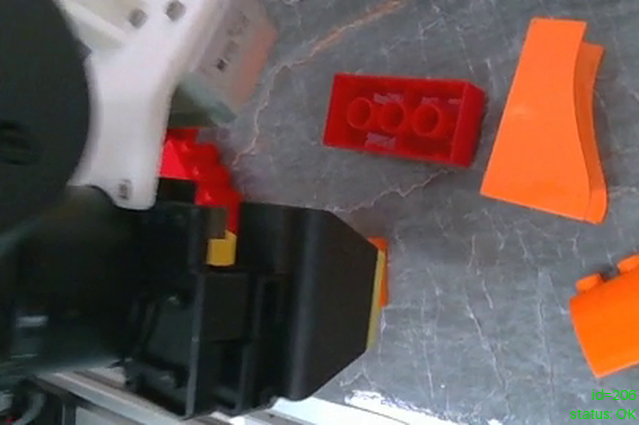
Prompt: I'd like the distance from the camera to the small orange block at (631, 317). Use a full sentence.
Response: Along the camera's viewing axis, the small orange block at (631, 317) is 20.2 centimetres out.

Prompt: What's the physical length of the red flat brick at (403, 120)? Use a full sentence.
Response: At its longest, the red flat brick at (403, 120) measures roughly 6.7 centimetres.

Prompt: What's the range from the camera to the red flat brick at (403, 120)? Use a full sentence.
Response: Relative to the camera, the red flat brick at (403, 120) sits at a depth of 26.2 centimetres.

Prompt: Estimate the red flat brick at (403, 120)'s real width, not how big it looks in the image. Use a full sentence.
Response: The width of the red flat brick at (403, 120) is 3.3 centimetres.

